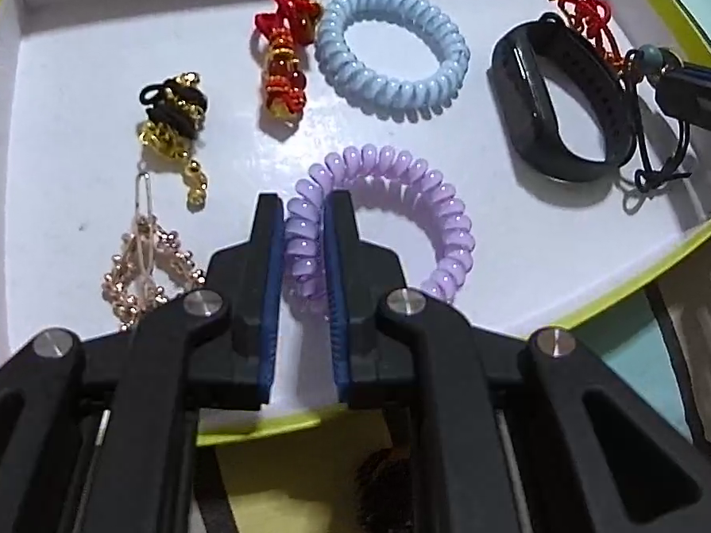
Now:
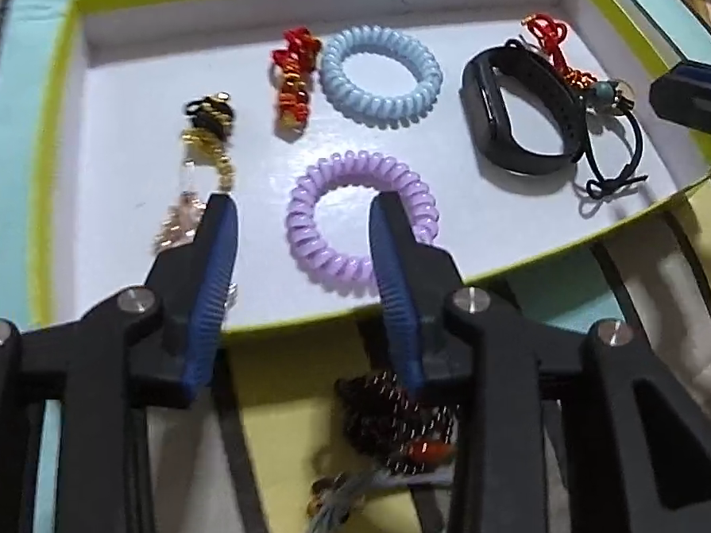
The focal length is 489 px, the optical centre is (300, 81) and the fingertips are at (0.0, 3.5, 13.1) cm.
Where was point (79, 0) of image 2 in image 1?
out of view
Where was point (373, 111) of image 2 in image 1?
[388, 99]
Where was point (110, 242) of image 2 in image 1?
[46, 278]
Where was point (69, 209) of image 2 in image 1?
out of view
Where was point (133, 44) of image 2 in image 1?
[80, 4]
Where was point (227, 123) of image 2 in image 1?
[197, 116]
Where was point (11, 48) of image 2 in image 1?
out of view
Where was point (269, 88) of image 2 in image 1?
[252, 65]
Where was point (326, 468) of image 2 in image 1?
out of view
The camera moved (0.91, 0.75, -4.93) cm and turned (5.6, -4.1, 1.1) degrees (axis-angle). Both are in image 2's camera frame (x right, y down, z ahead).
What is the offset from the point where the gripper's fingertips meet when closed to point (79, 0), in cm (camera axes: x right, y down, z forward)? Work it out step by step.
Same point in image 1: out of view, so can't triangulate
Depth ≈ 20.4 cm
Right of the camera ≈ -10.1 cm
Down from the camera ≈ -3.7 cm
Offset = (right, down, depth) - fingertips = (-10.1, -3.7, 20.4) - (0.0, 3.5, 13.1) = (-10.1, -7.2, 7.3) cm
Would closing now pinch that exact spot? no
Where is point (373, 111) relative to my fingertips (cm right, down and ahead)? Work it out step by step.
Same point in image 1: (388, 99)
Lens distortion: small
Corrected for the turn = (388, 99) rotated by (-5.6, 4.1, -1.1) degrees = (426, 146)
Disparity in x = 426 - 373 = 53 px
Pixels from centre = 426 - 300 = 126 px
Depth = (focal length * move right - pixels from centre * move ahead) / disparity = (489 * 0.91 - 126 * (-4.93)) / 53 = (444.99 - (-621.18)) / 53 = 1066.17 / 53 = 20.1 cm
Right of the camera = (x - centre x) * depth / focal length = (373 - 300) * 20.1 / 489 = 3.0 cm
Down from the camera = (y - centre y) * depth / focal length = (111 - 81) * 20.1 / 489 = 1.2 cm
Offset = (right, down, depth) - fingertips = (3.0, 1.2, 20.1) - (0.0, 3.5, 13.1) = (3.0, -2.3, 7.0) cm
Would closing now pinch that exact spot? no
